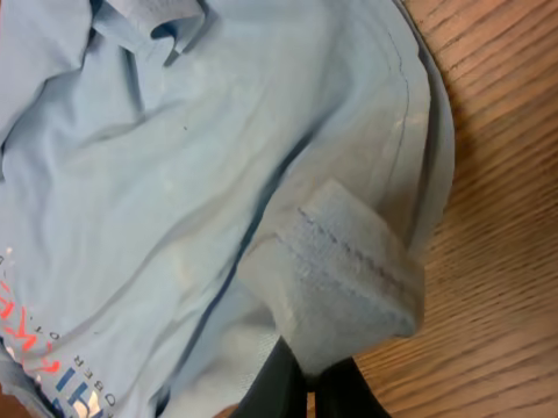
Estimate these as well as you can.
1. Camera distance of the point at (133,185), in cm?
27.3 centimetres.
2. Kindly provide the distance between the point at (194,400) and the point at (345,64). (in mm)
272 millimetres.
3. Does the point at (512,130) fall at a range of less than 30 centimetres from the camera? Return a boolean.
True
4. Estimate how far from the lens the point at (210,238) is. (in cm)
25.0 centimetres.
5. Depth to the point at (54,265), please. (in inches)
13.9 inches.
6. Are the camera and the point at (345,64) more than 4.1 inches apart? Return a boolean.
True
